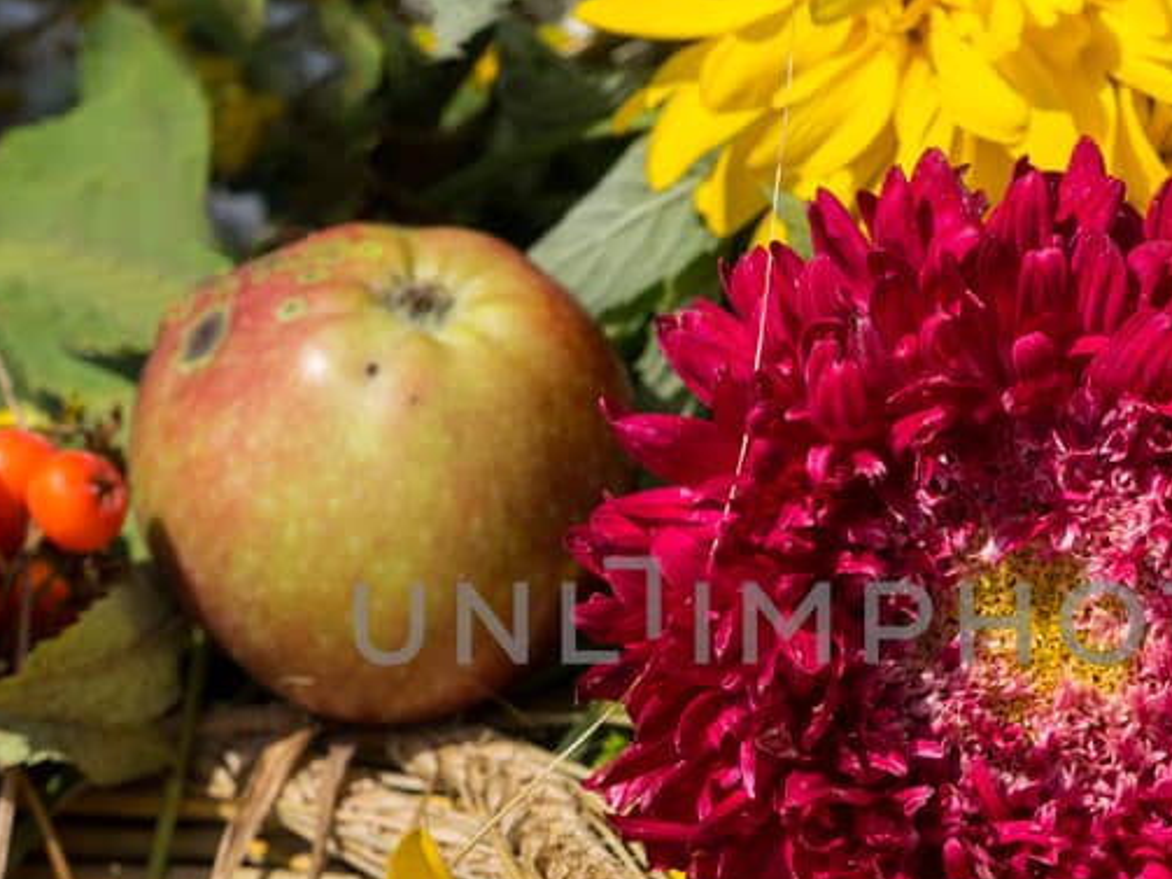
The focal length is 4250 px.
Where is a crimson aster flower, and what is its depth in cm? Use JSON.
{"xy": [1035, 593], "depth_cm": 45.8}
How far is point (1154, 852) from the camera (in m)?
0.453
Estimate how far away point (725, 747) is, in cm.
44.6
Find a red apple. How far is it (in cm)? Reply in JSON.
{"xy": [376, 467], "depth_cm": 49.1}
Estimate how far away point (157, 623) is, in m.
0.513
